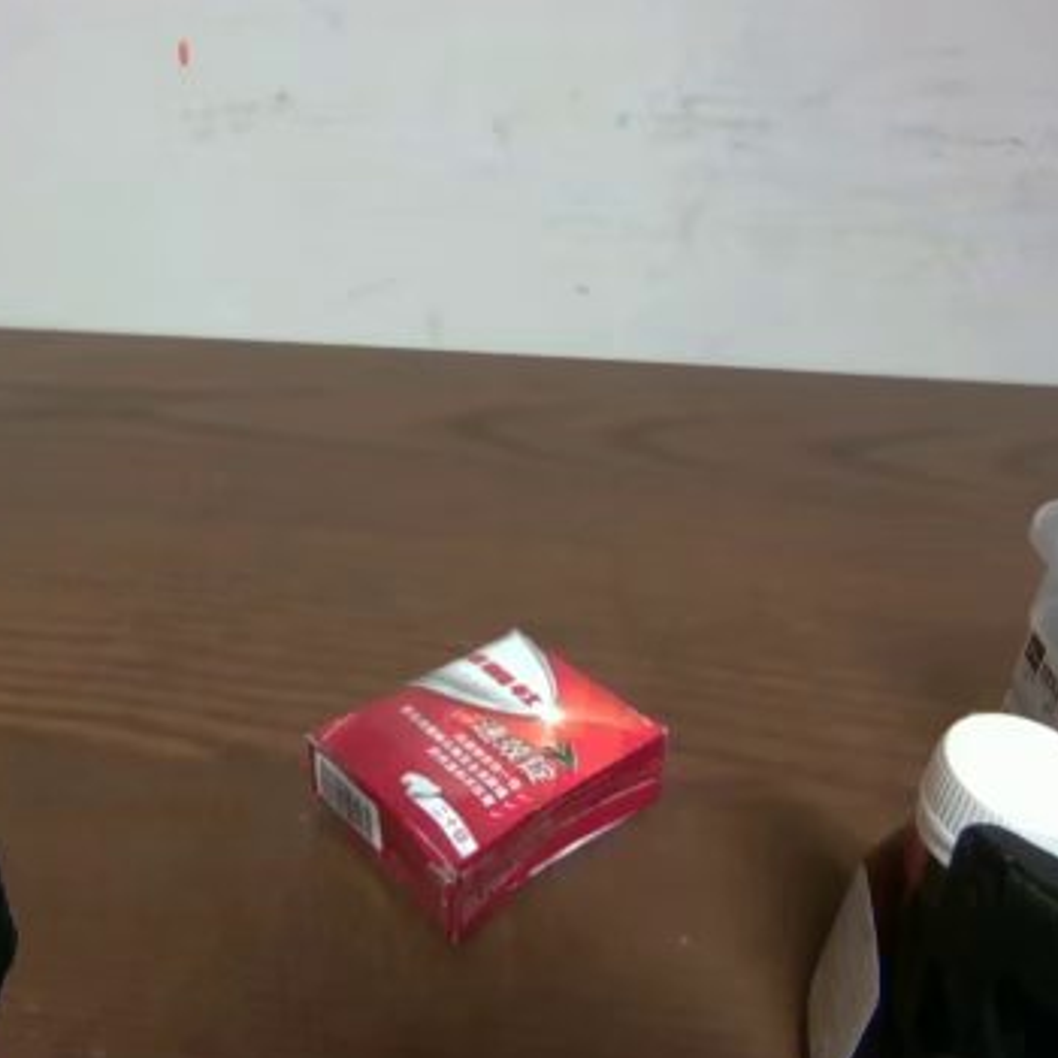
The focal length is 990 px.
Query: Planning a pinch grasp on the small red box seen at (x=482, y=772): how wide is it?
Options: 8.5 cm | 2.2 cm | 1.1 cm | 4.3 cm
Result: 8.5 cm
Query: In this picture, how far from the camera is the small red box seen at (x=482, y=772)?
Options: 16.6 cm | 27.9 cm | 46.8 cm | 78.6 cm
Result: 27.9 cm
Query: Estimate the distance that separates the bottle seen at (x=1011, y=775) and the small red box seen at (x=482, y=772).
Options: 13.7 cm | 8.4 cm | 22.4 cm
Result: 13.7 cm
